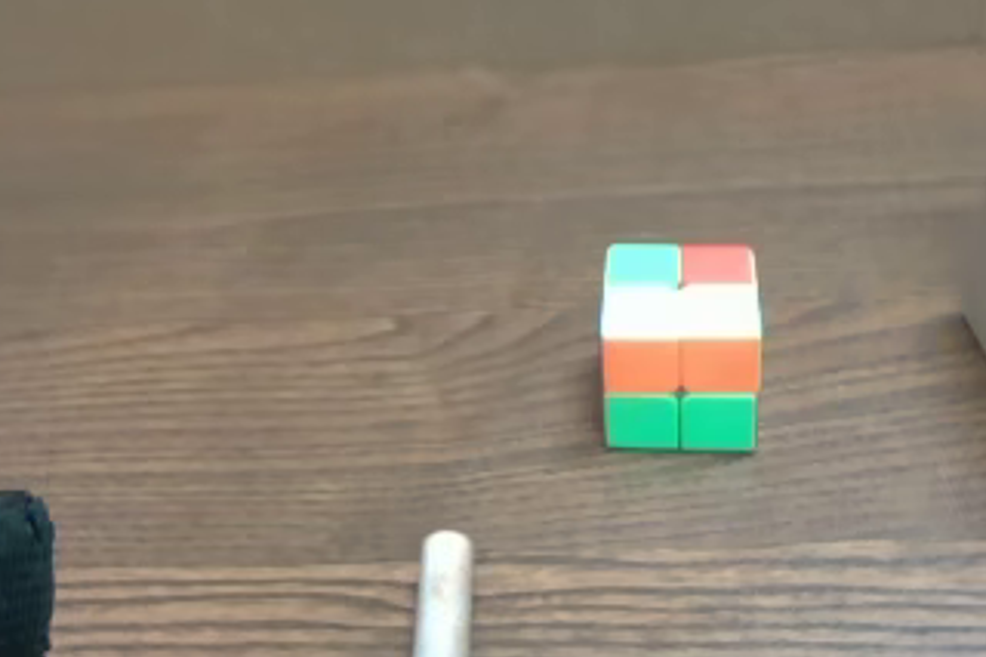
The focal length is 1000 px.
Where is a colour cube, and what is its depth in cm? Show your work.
Location: (682, 294)
Endpoints: (680, 248), (680, 448)
Apparent size = 448 - 248 = 200 px
Physical size ≈ 6.6 cm
Depth = focal length * physical size / apparent size = 1000 * 6.6 / 200 = 33.0 cm
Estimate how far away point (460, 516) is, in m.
0.313
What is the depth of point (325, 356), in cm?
38.6
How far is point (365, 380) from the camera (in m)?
0.372
